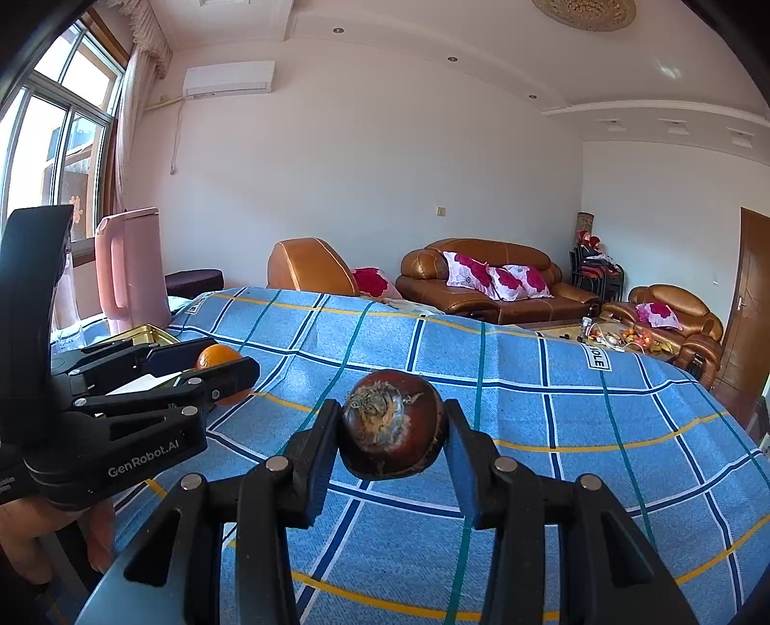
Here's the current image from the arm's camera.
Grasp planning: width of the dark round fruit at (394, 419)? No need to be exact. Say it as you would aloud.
four centimetres
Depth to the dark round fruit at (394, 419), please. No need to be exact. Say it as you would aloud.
ten centimetres
